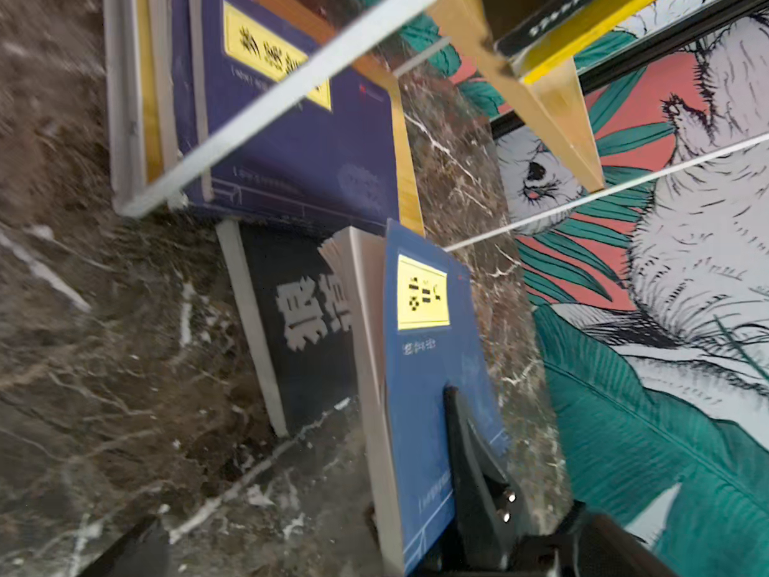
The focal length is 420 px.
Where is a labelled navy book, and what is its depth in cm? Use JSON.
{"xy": [417, 342], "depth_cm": 20.6}
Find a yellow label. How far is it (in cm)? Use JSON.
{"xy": [421, 282], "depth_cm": 21.7}
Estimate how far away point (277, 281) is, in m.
0.303
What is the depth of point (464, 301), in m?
0.277
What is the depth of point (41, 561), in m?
0.186
